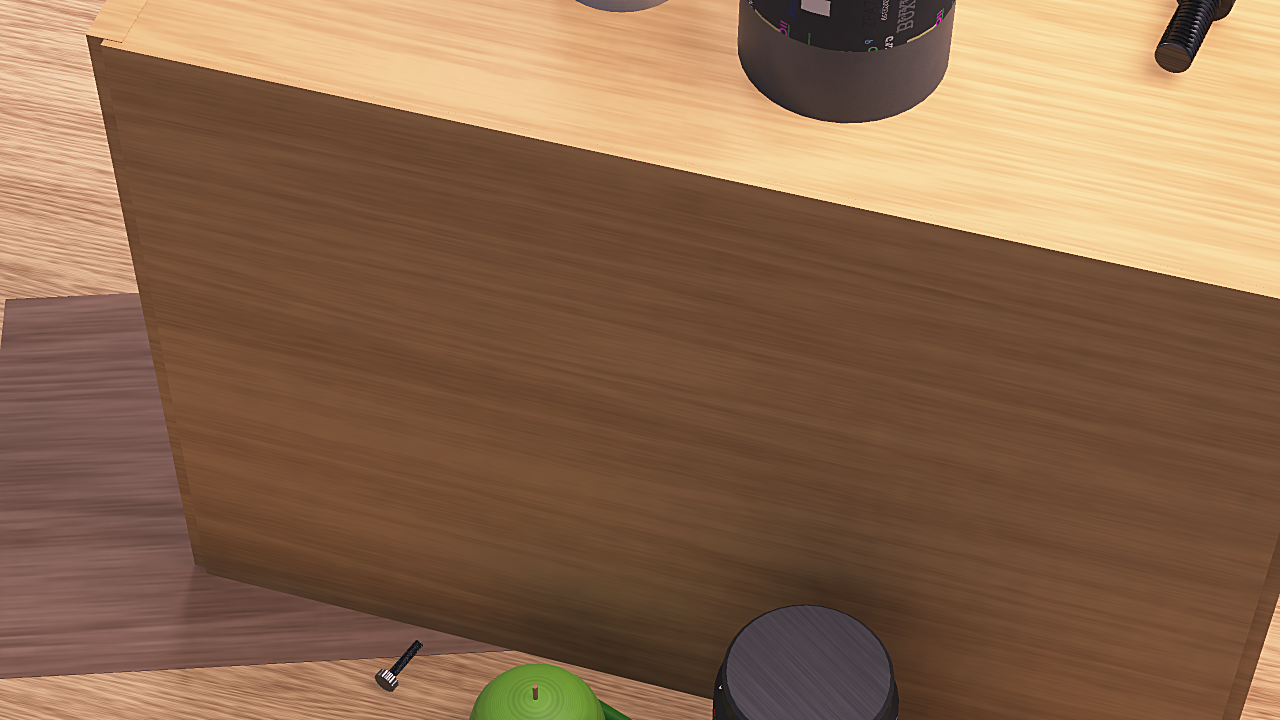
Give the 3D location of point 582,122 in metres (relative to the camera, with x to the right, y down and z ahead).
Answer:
(-0.023, -0.096, 1.116)

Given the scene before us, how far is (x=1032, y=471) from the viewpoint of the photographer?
3.866 feet

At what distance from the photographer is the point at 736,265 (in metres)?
1.133

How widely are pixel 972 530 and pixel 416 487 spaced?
273 mm

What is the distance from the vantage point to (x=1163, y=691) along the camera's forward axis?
1271 mm

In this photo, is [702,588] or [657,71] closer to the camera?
[657,71]

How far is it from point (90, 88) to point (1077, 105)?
2.444ft

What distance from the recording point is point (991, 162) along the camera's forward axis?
1.103 meters

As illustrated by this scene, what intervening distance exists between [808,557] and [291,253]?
276 mm

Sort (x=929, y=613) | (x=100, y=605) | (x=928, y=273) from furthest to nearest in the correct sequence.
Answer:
(x=100, y=605)
(x=929, y=613)
(x=928, y=273)

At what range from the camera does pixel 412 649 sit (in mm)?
1395

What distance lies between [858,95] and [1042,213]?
0.288 ft

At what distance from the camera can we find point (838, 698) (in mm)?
1221

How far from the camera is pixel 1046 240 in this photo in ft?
3.530

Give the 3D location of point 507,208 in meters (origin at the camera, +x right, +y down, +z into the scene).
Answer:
(-0.055, -0.063, 1.147)

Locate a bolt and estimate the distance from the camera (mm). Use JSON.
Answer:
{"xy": [390, 675], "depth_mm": 1382}

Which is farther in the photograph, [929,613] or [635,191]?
[929,613]

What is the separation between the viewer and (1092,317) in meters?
1.095
